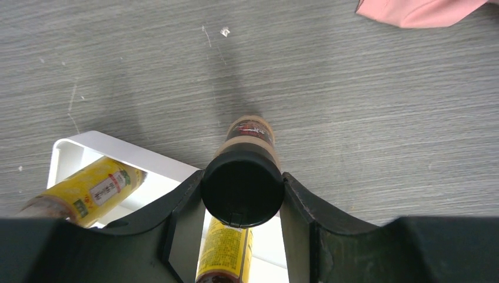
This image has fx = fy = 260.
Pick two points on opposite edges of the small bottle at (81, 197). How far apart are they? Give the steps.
Real size ≈ 3.8 cm
Edges: (69, 176), (96, 221)
Size in pixels = √((96 - 69)² + (221 - 176)²) = 52 px
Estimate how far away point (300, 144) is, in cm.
24.8
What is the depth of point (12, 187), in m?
0.279
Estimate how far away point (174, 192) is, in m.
0.105
